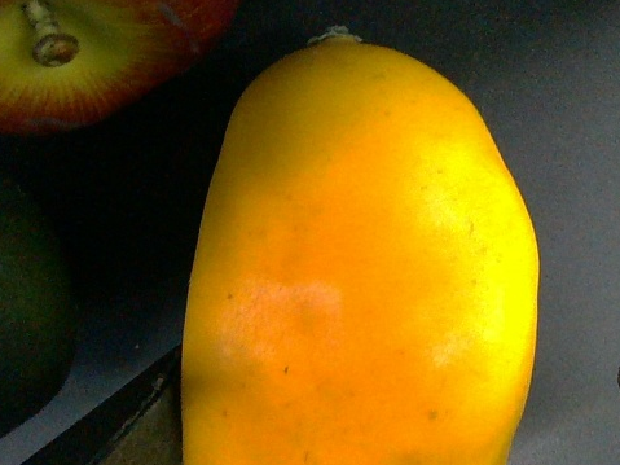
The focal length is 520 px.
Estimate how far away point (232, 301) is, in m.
0.078
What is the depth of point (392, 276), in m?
0.075
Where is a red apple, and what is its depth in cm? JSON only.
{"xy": [82, 16], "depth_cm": 8.1}
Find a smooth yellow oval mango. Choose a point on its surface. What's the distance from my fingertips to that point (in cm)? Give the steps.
Where the fingertips would meet: pixel (395, 357), depth ≈ 10.0 cm
Smooth yellow oval mango: pixel (356, 314), depth ≈ 7.4 cm
Forward = object depth − fingertip depth = 7.4 − 10.0 = -2.6 cm
Right of the fingertips ≈ -0.8 cm
Down from the fingertips ≈ -1.2 cm
Distance = √(forward² + right² + down²) = √((-2.6)² + (-0.8)² + (-1.2)²) = 3.0 cm
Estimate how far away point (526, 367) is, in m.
0.081
